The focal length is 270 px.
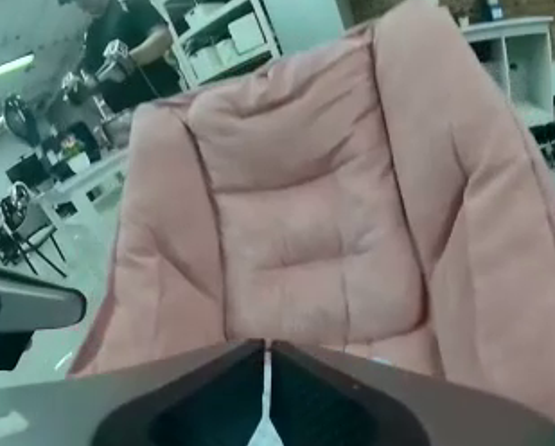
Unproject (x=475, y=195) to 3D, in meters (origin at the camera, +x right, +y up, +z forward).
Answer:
(0.222, 0.029, 0.264)

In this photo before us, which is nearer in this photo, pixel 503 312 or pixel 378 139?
pixel 503 312

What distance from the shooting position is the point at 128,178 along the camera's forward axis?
466 millimetres

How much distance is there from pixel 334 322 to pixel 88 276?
2.364m

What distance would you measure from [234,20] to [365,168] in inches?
96.83

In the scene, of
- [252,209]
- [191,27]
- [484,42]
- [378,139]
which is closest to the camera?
[378,139]

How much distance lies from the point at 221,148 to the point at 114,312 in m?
0.336

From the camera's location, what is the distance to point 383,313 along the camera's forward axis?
0.392 m

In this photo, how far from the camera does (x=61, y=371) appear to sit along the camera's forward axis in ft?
3.816

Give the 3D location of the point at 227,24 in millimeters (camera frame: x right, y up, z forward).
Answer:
(-463, 1832, 2111)

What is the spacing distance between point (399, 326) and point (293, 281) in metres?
0.193

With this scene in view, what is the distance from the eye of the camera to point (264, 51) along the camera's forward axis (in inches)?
76.44

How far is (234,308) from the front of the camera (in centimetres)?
48.0

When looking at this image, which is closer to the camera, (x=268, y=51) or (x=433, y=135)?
(x=433, y=135)

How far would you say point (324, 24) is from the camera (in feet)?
5.430

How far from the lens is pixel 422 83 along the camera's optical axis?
1.045ft

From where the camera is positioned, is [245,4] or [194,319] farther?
[245,4]

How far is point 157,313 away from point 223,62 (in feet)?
8.074

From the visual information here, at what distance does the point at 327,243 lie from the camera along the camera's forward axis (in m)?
0.461

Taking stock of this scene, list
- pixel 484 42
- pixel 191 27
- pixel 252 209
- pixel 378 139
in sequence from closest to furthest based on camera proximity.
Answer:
pixel 378 139 < pixel 252 209 < pixel 484 42 < pixel 191 27

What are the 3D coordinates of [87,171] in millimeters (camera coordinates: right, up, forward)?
(-745, 192, 912)

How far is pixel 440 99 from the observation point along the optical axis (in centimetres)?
29.6

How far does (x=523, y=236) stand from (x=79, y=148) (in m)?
1.382
